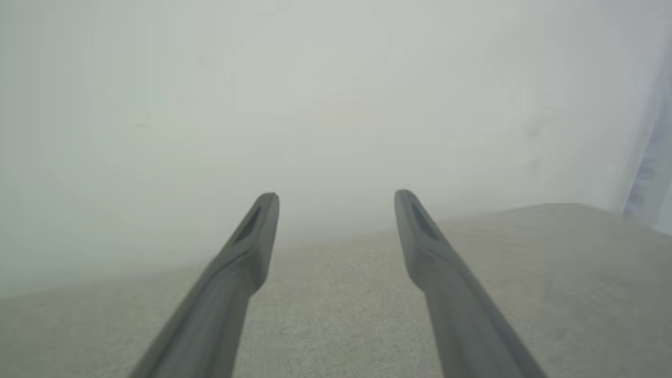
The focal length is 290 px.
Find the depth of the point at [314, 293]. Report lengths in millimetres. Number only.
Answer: 322
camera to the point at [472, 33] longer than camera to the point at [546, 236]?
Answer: Yes
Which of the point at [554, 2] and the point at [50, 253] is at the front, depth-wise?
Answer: point at [50, 253]
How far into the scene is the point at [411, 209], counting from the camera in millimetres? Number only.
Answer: 94
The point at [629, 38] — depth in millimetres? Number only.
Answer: 651
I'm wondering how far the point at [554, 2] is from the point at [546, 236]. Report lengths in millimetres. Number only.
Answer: 519
